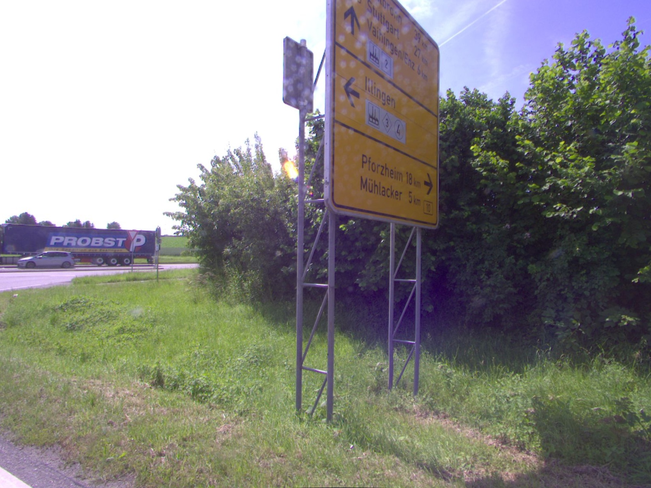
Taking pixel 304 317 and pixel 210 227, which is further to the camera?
pixel 210 227

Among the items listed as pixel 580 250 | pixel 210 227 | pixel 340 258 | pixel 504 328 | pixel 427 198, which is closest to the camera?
pixel 427 198

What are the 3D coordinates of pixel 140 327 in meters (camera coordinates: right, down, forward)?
(-4.06, 1.77, 8.88)

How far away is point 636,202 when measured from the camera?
19.3 ft

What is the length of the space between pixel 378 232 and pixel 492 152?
2.52m

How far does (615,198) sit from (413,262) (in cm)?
328

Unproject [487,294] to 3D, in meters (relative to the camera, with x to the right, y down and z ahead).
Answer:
(2.80, 0.84, 6.79)

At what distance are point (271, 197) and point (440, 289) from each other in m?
4.34

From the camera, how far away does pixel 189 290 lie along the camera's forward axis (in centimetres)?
1438

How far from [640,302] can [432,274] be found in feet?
11.6

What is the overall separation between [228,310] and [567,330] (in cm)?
780

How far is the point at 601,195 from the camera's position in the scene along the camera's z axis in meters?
5.88

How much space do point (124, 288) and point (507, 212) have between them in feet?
52.8

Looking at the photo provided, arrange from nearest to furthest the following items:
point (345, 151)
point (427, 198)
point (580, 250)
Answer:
1. point (345, 151)
2. point (427, 198)
3. point (580, 250)

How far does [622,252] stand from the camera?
6153 mm

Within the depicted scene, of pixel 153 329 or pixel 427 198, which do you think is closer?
pixel 427 198

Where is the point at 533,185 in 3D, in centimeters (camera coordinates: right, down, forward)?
(364, -99, 689)

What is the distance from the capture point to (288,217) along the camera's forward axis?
1194cm

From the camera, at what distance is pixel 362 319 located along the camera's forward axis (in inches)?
338

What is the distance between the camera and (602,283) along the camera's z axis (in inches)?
235

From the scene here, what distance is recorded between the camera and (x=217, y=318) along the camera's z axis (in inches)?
376

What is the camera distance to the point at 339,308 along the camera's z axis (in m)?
9.47
